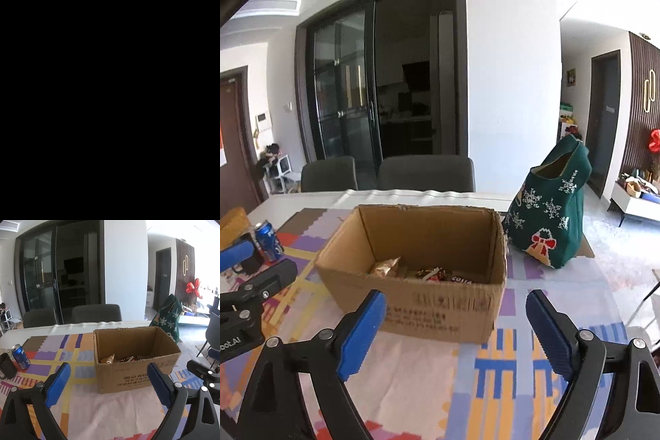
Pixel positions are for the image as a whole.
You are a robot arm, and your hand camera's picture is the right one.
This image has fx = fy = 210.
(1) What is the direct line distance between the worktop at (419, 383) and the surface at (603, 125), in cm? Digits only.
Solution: 364.4
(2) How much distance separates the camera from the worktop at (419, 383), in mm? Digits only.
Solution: 221
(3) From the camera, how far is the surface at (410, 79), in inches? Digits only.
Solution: 116.3
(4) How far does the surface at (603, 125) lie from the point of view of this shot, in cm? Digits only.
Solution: 222.3
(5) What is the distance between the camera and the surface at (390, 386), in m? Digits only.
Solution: 0.216
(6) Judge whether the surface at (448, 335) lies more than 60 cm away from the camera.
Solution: no
